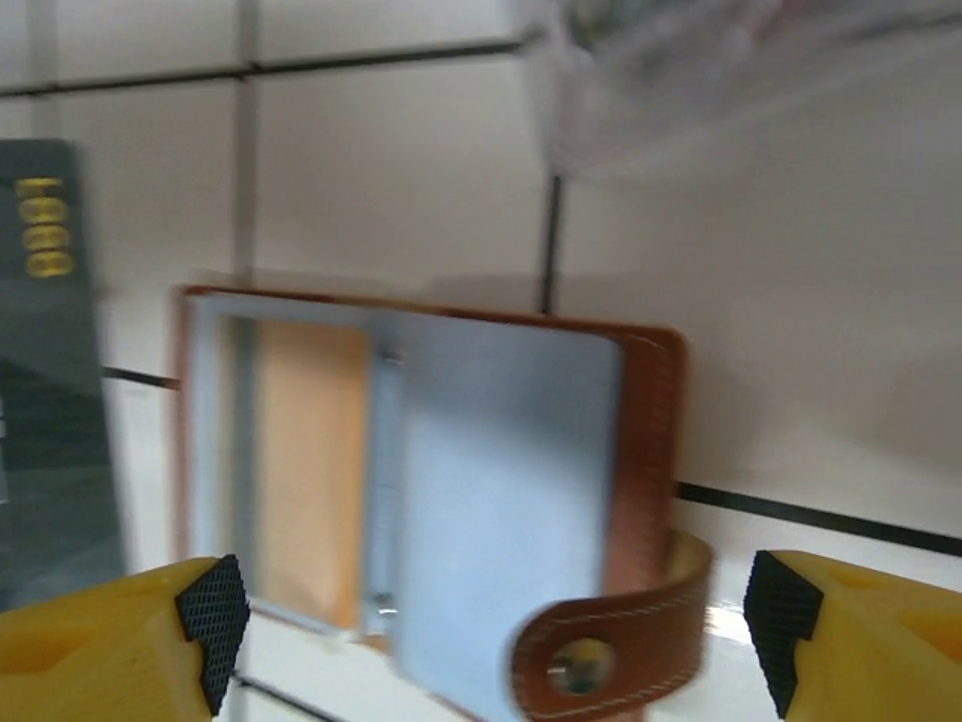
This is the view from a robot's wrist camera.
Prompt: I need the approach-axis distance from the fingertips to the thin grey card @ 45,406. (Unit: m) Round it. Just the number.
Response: 0.13

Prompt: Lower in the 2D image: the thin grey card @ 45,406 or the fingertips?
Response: The fingertips.

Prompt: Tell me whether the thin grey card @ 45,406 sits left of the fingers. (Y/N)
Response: Y.

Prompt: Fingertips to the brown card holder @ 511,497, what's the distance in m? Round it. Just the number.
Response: 0.04

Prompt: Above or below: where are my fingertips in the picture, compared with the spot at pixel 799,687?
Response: Above.

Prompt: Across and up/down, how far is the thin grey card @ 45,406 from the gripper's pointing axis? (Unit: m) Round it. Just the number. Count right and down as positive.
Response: (-0.17, 0.04)

